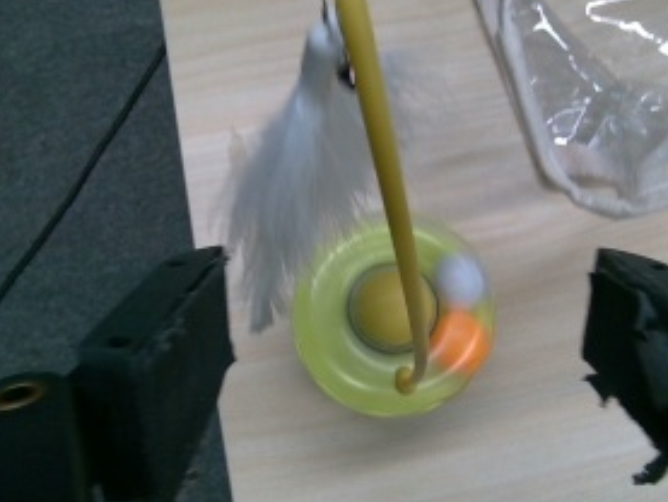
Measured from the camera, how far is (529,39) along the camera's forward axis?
1.005 ft

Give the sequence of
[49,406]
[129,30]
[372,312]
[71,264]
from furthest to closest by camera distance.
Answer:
1. [129,30]
2. [71,264]
3. [372,312]
4. [49,406]

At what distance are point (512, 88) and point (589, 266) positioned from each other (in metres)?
0.112

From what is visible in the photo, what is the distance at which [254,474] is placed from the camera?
256mm

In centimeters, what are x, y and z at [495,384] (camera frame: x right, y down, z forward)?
(8.2, 6.8, 26.2)

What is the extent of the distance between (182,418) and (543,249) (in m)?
0.244

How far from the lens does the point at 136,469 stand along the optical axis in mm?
70

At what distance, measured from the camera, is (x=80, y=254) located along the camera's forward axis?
967 millimetres

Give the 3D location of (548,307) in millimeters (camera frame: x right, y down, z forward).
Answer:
(114, 30, 270)

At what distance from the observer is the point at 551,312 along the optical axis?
270 millimetres

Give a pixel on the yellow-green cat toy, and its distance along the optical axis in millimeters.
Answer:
(394,319), 211 millimeters

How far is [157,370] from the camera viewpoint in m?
0.070

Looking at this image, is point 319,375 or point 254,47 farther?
point 254,47

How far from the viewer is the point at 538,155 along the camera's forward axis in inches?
11.23

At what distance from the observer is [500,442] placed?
255 mm

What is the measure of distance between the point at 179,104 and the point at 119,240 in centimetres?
73.0

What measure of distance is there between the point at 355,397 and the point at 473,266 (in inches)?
2.94

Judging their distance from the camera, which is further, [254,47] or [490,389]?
[254,47]
